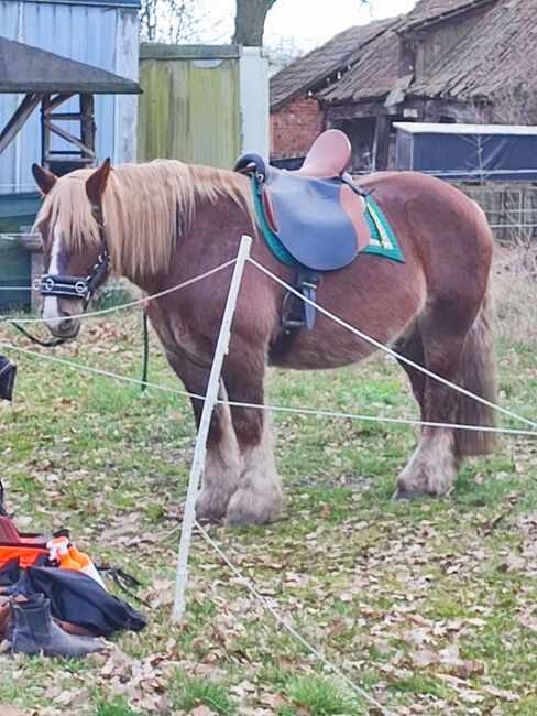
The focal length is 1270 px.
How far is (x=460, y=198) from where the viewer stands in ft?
23.1

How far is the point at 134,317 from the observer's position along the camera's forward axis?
42.6 feet

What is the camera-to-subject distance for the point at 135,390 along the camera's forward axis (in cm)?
982

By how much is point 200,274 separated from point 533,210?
320 inches

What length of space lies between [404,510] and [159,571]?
5.29ft

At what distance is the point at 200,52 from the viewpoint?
16.9 metres

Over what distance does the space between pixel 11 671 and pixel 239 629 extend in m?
0.92

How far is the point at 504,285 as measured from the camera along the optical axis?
11.7m

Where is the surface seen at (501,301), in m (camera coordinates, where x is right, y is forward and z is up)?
(2.16, 11.84, 0.53)

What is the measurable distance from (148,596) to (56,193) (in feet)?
6.46

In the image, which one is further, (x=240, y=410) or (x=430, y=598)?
(x=240, y=410)

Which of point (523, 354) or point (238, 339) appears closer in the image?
point (238, 339)

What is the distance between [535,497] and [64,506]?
2.51 meters

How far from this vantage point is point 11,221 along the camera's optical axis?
44.4 feet

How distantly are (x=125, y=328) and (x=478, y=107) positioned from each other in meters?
10.4

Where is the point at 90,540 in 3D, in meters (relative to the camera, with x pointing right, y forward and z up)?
(-0.86, 6.13, -0.88)

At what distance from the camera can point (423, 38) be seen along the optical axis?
23.6 metres

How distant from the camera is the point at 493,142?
16.8 meters

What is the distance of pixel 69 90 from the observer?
12812 millimetres

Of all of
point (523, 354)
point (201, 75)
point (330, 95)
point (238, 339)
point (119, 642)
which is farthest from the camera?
point (330, 95)

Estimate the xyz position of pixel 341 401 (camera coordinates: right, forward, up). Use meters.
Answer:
(0.55, 9.52, -0.32)

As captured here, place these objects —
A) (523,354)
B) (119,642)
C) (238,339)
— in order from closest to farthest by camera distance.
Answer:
1. (119,642)
2. (238,339)
3. (523,354)

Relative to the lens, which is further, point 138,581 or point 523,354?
point 523,354
